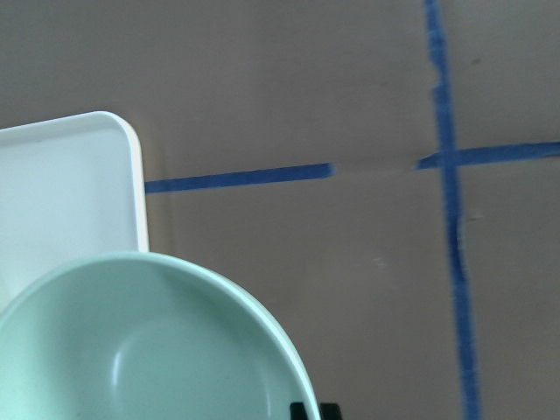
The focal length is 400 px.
**Question:** Point x=388, y=215 farther than point x=264, y=390 by?
A. 7.9 cm
B. 18.6 cm
C. 12.1 cm
D. 28.4 cm
**Answer:** A.

**Question:** Point x=45, y=234 farther than point x=360, y=52 by?
A. 8.5 cm
B. 5.5 cm
C. 13.1 cm
D. 3.6 cm
**Answer:** A.

**Question:** So how far away from us is point x=240, y=83 in this picture?
A. 17.4 cm
B. 29.4 cm
**Answer:** B.

**Question:** What's the straight distance from point x=264, y=390 over to point x=388, y=215?
A. 13.5 cm
B. 24.0 cm
C. 4.3 cm
D. 7.6 cm
**Answer:** A.

